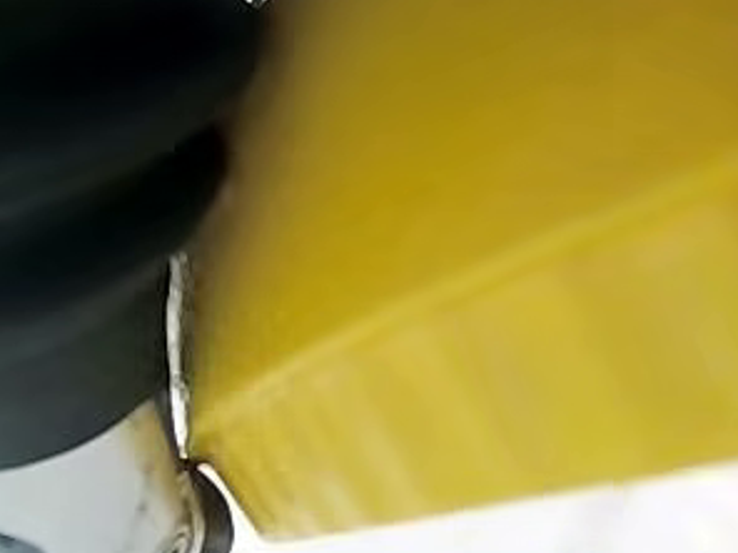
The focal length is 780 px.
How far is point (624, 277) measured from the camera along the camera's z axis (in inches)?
1.71

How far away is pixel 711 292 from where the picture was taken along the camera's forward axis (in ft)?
0.14

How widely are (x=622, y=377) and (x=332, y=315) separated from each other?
21 mm

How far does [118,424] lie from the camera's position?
0.07 metres

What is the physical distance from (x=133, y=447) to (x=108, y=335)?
0.01m

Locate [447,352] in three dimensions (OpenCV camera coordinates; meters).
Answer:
(0.005, 0.005, 0.052)

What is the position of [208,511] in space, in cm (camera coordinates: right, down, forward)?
(-2.0, 3.0, 9.9)

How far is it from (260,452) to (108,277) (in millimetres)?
23

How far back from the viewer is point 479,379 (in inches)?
2.05

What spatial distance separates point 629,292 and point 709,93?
0.037ft

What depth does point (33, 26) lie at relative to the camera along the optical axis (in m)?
0.05

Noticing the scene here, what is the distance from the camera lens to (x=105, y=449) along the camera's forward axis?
7.5cm

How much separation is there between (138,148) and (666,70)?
35 mm

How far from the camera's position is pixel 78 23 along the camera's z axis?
50 millimetres

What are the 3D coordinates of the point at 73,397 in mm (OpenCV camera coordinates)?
(-25, 10, 69)

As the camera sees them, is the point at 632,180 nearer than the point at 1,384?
Yes

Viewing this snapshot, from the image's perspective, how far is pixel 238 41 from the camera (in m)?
0.06

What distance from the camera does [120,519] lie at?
0.08m

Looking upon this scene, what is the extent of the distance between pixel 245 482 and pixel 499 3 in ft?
0.19
